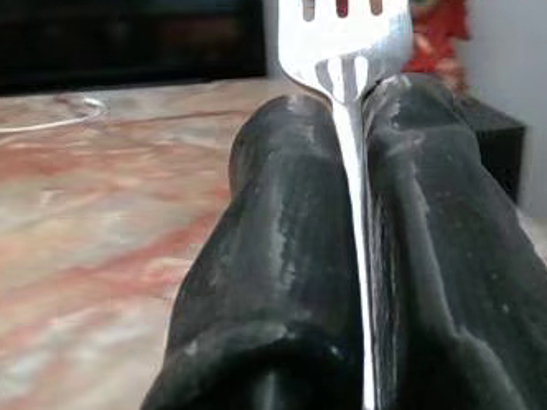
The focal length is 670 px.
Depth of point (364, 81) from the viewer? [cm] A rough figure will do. 11 cm
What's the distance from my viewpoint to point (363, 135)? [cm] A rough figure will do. 10 cm
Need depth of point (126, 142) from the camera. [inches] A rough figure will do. 27 in
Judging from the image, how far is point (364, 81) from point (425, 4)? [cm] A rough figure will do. 125 cm
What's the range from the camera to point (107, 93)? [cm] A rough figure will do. 87 cm
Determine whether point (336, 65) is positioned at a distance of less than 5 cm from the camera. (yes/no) no
